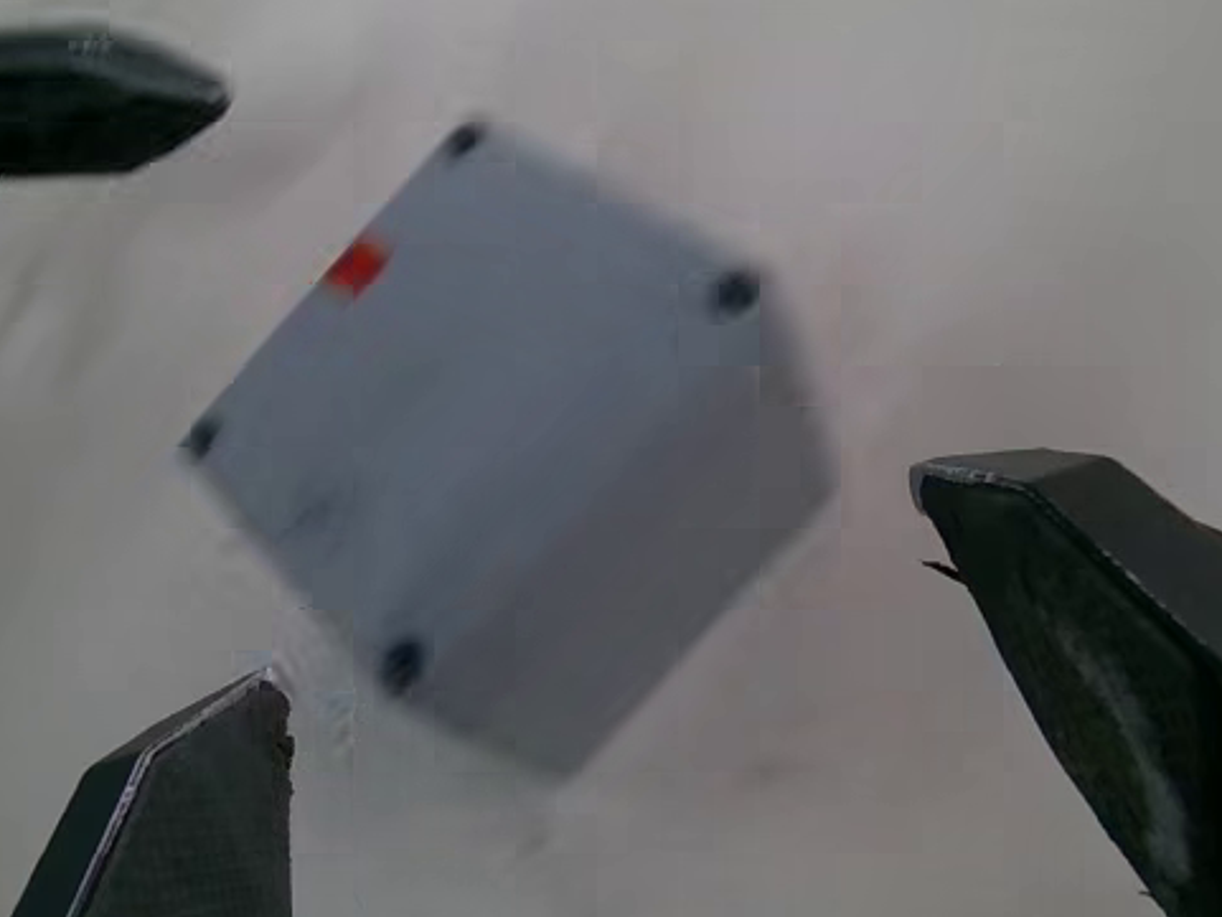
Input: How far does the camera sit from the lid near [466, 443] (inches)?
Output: 5.7
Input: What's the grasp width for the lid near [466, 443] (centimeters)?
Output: 9.3
